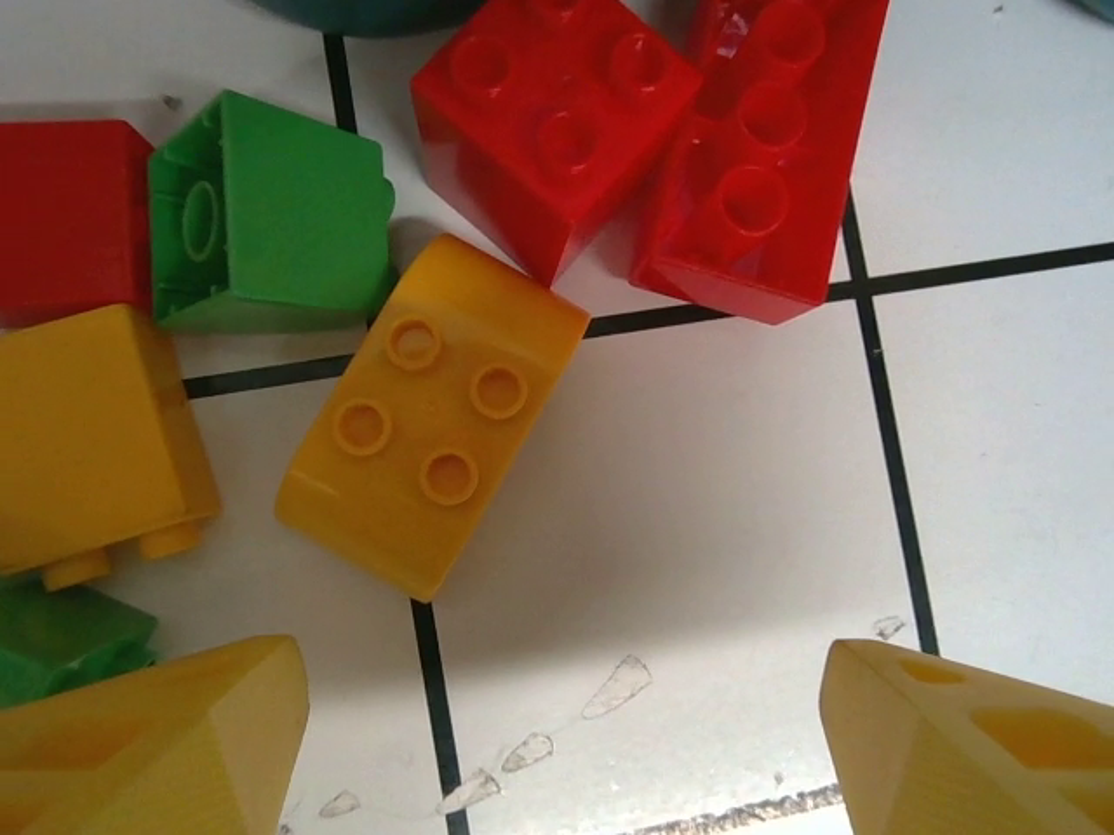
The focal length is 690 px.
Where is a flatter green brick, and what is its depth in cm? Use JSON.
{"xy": [272, 200], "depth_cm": 10.7}
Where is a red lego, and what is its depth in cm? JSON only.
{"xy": [554, 100], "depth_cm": 10.0}
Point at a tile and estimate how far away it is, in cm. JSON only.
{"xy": [987, 129], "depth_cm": 14.9}
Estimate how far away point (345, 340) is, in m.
0.132
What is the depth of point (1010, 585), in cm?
14.3
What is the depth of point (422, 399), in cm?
11.4
